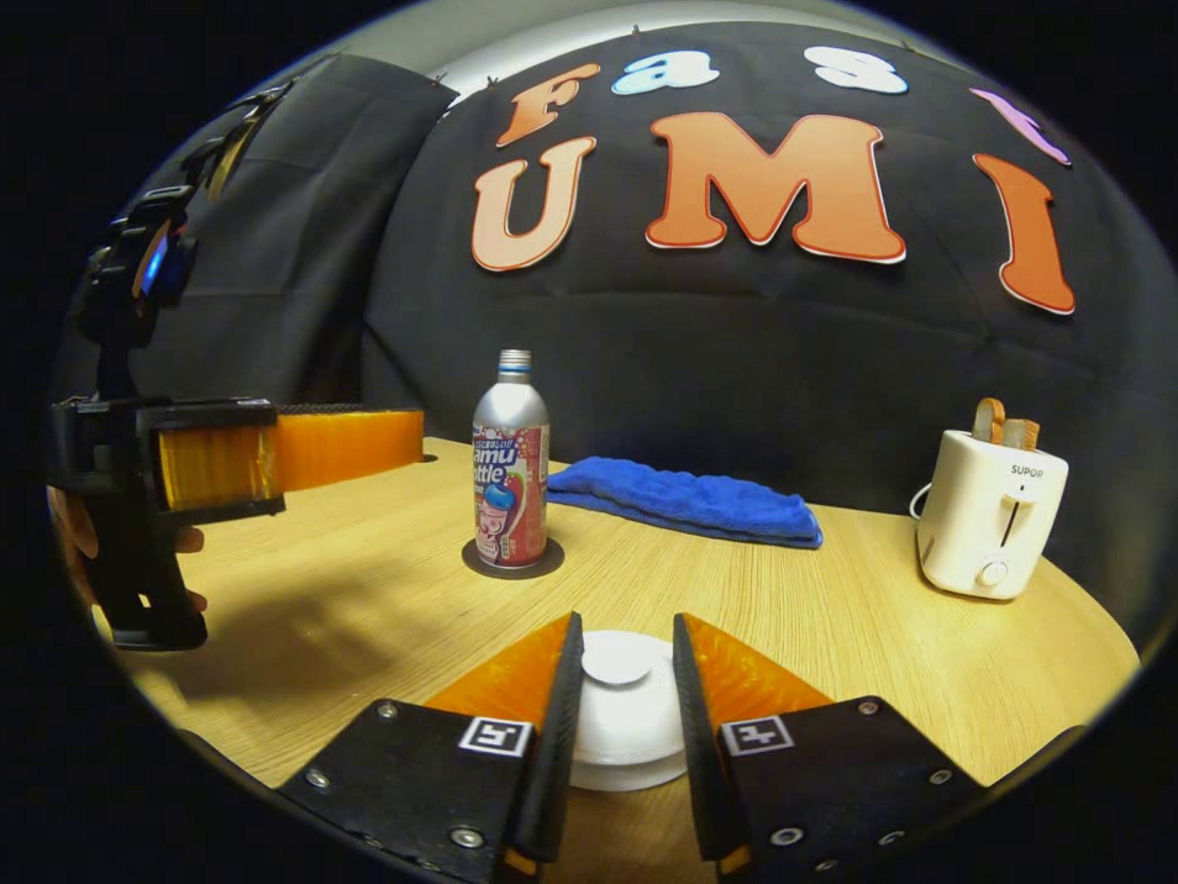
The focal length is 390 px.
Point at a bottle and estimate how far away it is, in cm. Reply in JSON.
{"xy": [513, 416], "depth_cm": 27.9}
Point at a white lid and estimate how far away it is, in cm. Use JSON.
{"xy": [627, 725], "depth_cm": 8.9}
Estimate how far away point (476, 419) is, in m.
0.285
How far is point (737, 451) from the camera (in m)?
0.547
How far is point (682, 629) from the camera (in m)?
0.130
